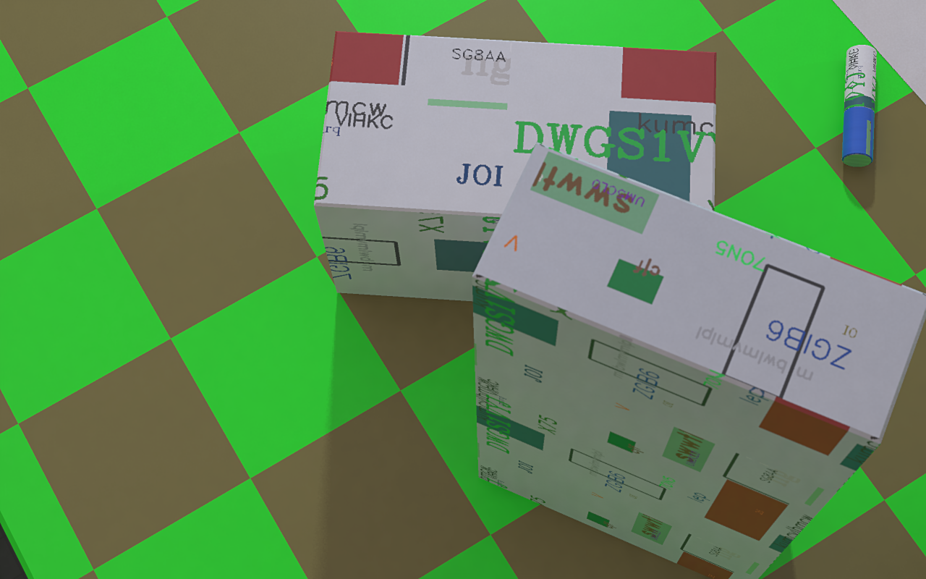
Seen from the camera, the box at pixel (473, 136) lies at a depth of 44 centimeters.
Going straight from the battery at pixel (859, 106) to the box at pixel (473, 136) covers 15 centimeters.
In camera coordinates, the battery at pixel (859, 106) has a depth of 51 centimeters.
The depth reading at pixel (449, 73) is 45 centimeters.
